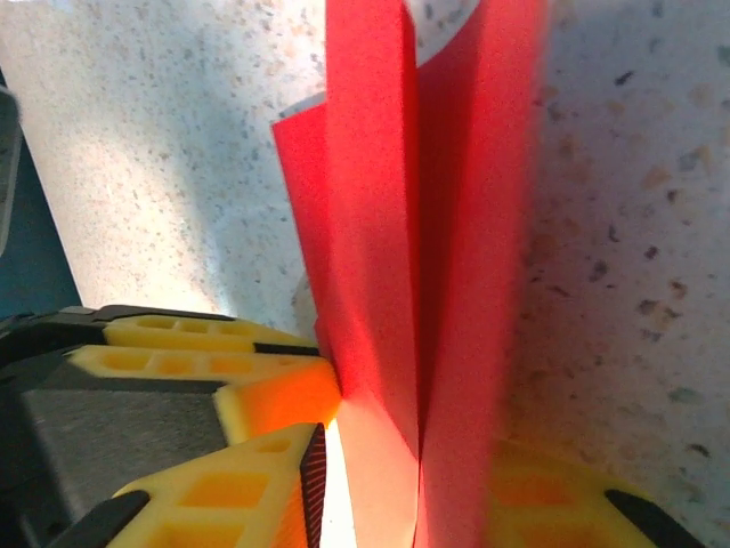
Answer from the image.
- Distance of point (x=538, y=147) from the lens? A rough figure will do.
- 7 cm
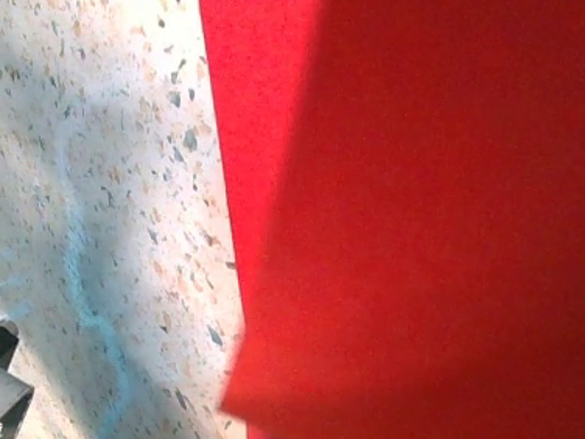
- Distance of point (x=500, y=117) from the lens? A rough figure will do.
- 6 cm
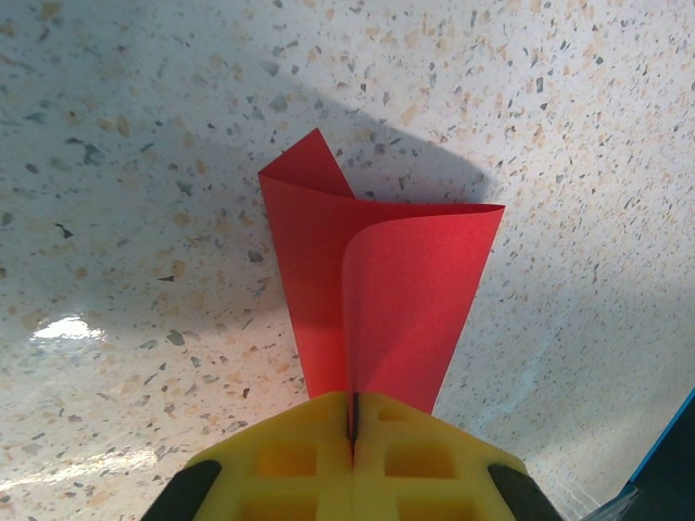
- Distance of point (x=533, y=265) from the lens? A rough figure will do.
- 17 cm
